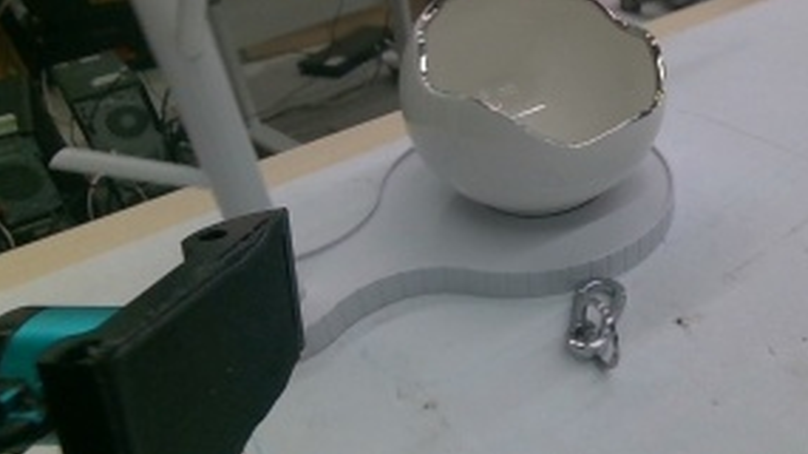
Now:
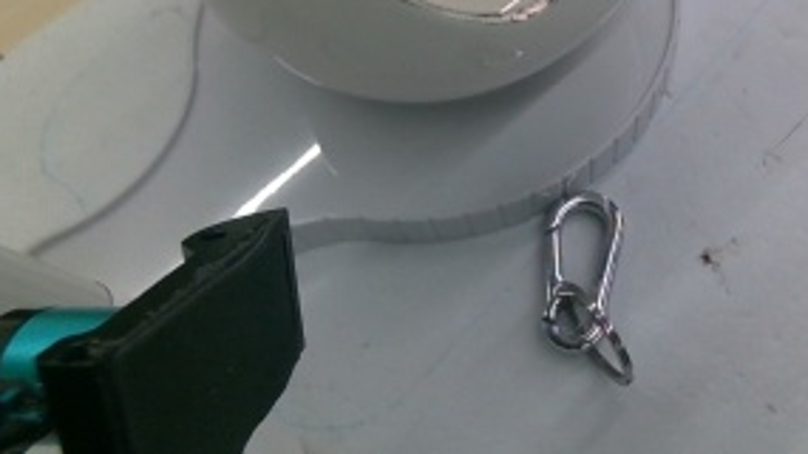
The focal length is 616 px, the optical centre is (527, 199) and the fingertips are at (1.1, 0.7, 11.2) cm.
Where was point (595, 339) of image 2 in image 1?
[598, 347]
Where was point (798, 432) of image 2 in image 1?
[732, 417]
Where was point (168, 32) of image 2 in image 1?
[359, 190]
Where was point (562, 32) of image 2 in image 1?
[598, 167]
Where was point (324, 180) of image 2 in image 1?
[446, 246]
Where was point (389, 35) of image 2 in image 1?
[510, 146]
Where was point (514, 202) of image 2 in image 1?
[558, 271]
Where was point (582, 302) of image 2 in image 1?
[593, 329]
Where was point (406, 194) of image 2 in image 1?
[494, 259]
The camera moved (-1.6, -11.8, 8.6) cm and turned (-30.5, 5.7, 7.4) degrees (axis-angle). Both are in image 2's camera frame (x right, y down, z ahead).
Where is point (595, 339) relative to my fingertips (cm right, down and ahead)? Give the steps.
Match in image 1: (598, 347)
Lens distortion: small
Corrected for the turn = (598, 347) rotated by (30.5, -5.7, -7.4) degrees = (533, 5)
Shift in y = 5 - 339 = -334 px
Pixels from centre = 5 - 199 = -194 px
Depth = (focal length * move down - pixels from centre * move ahead) / shift = (616 * (-11.8) - (-194) * 8.6) / (-334) = (-7268.8 - (-1668.4)) / (-334) = -5600.4 / (-334) = 16.8 cm
Right of the camera = (x - centre x) * depth / focal length = (595 - 527) * 16.8 / 616 = 1.9 cm
Down from the camera = (y - centre y) * depth / focal length = (339 - 199) * 16.8 / 616 = 3.8 cm
Offset = (right, down, depth) - fingertips = (1.9, 3.8, 16.8) - (1.1, 0.7, 11.2) = (0.8, 3.1, 5.6) cm
If I closed now, would that point be between the fingertips? no
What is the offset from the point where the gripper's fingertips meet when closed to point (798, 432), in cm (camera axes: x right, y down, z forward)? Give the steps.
Match in image 1: (732, 417)
Lens distortion: small
Corrected for the turn = (732, 417) rotated by (30.5, -5.7, -7.4) degrees = (664, 56)
Shift in y = 56 - 432 = -376 px
Pixels from centre = 56 - 199 = -143 px
Depth = (focal length * move down - pixels from centre * move ahead) / shift = (616 * (-11.8) - (-143) * 8.6) / (-376) = (-7268.8 - (-1229.8)) / (-376) = -6039 / (-376) = 16.1 cm
Right of the camera = (x - centre x) * depth / focal length = (798 - 527) * 16.1 / 616 = 7.1 cm
Down from the camera = (y - centre y) * depth / focal length = (432 - 199) * 16.1 / 616 = 6.1 cm
Offset = (right, down, depth) - fingertips = (7.1, 6.1, 16.1) - (1.1, 0.7, 11.2) = (6.0, 5.4, 4.9) cm
If I closed now, would that point be between the fingertips? no
